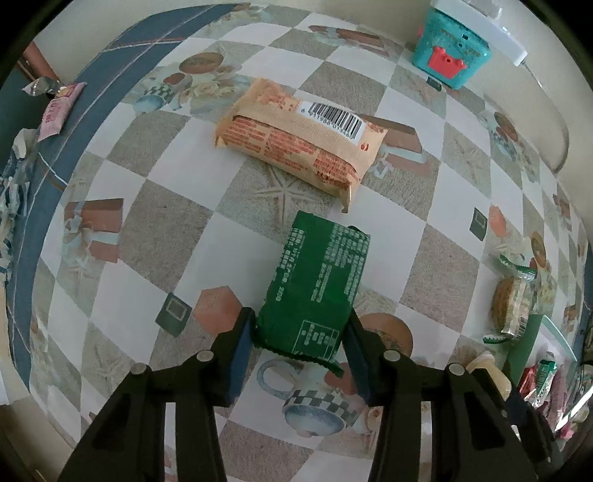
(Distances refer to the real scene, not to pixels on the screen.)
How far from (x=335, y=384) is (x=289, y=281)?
0.079m

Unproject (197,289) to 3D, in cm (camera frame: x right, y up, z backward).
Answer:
(-6.2, -2.2, -13.4)

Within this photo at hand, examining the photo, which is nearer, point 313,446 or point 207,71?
point 313,446

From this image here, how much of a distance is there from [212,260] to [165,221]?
0.151 ft

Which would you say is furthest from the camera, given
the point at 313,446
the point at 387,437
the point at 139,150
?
the point at 139,150

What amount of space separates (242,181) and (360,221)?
0.082 meters

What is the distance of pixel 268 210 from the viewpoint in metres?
0.143

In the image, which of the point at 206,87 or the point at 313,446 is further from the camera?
the point at 206,87

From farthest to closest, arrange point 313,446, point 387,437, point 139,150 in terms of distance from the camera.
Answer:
1. point 139,150
2. point 313,446
3. point 387,437

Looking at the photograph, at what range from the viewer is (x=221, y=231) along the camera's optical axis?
5.50 inches

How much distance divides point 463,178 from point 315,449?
255mm

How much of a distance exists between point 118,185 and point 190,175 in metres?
0.071

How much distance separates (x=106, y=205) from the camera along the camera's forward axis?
137mm

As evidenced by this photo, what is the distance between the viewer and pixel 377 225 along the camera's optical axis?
0.477ft

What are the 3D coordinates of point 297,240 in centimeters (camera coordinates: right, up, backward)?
(0.1, 0.7, -11.8)

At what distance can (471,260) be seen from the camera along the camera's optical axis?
146 millimetres

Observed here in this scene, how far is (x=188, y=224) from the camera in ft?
0.457

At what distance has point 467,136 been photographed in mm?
165

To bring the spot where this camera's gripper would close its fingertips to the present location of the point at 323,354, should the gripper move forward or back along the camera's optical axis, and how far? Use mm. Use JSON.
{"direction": "back", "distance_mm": 27}

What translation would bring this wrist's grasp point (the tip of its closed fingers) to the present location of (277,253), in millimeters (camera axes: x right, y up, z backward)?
(-11, 36, -9)

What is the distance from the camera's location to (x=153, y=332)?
0.128 meters

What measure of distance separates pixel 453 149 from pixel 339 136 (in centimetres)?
13.4

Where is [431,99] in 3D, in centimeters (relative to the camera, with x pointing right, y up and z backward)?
(14.6, 16.7, -16.9)

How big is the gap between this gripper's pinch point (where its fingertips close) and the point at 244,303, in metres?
0.032

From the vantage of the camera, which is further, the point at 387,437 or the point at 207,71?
the point at 207,71

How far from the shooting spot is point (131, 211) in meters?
0.138

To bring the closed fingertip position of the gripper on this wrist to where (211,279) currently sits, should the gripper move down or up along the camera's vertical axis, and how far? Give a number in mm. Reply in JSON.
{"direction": "up", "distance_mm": 19}
